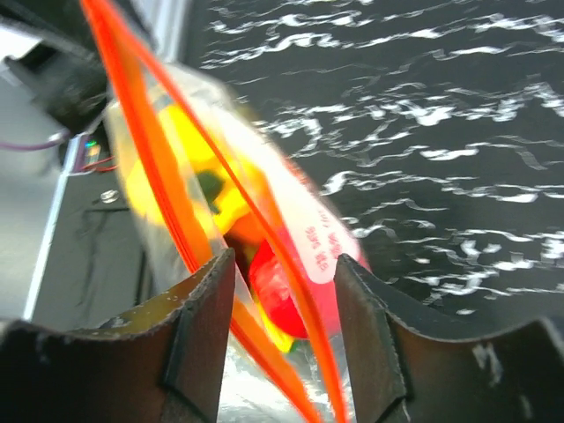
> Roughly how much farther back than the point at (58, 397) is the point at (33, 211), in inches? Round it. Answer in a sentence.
The point at (33, 211) is more remote from the camera than the point at (58, 397) by 15 in.
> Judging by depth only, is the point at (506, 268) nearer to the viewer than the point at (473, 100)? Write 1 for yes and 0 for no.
1
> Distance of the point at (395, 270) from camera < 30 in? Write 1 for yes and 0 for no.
1
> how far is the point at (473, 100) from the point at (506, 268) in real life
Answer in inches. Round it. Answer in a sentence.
The distance separating the point at (506, 268) and the point at (473, 100) is roughly 8 in.
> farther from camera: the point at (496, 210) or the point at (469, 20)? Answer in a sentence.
Given the point at (496, 210) and the point at (469, 20), the farther one from the lens is the point at (469, 20).
